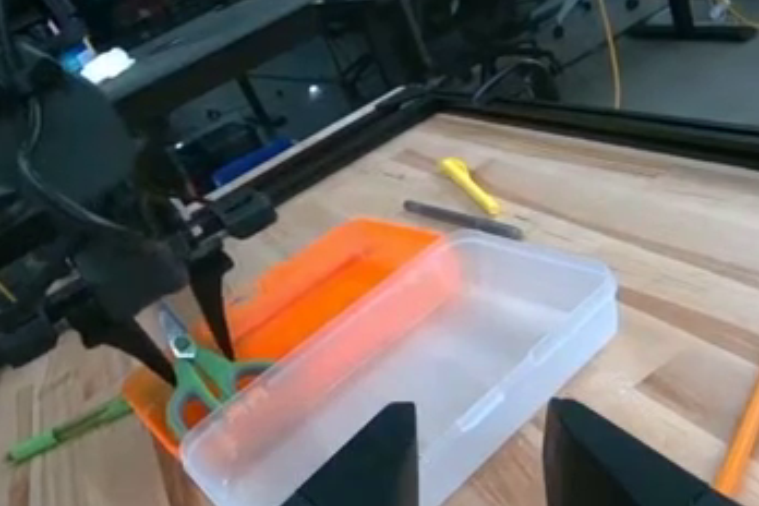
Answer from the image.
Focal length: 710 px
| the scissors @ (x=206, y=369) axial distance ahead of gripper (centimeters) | 30.1 |
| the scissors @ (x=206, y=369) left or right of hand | left |
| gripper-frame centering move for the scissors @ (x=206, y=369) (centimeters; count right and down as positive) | -13.8, 13.6 |
